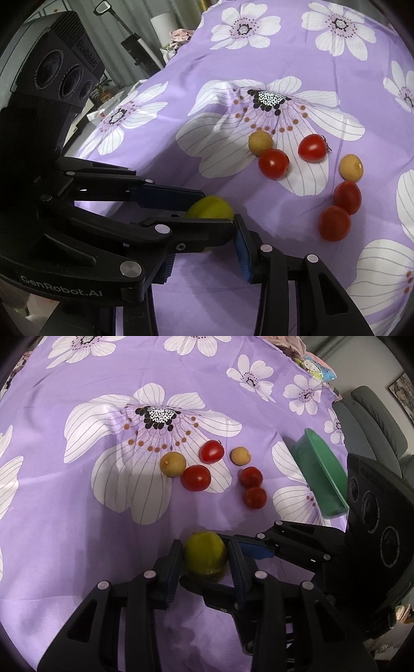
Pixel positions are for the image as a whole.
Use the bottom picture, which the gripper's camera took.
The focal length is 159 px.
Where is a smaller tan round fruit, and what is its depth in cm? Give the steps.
Pixel: (240, 455)
Opposite edges: (231, 461), (249, 452)
Size in pixels = sqrt((249 - 231)^2 + (461 - 452)^2) = 20 px
Real size ≈ 2.7 cm
Depth = focal length * real size / size in pixels = 159 * 2.7 / 20 = 21.5 cm
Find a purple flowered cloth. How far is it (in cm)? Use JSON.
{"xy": [77, 516], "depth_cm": 8.5}
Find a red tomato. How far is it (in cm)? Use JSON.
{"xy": [196, 477], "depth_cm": 15.0}
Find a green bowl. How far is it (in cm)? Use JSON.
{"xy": [323, 475], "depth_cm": 19.8}
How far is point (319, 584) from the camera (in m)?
0.085
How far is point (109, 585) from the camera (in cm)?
6.3
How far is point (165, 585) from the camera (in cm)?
7.1
